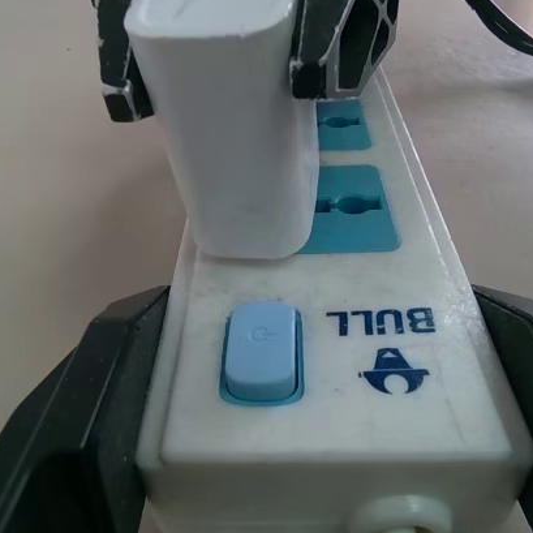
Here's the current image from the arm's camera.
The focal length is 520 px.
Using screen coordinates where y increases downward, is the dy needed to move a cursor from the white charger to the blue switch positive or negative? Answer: positive
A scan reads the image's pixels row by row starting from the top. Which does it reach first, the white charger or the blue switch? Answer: the white charger
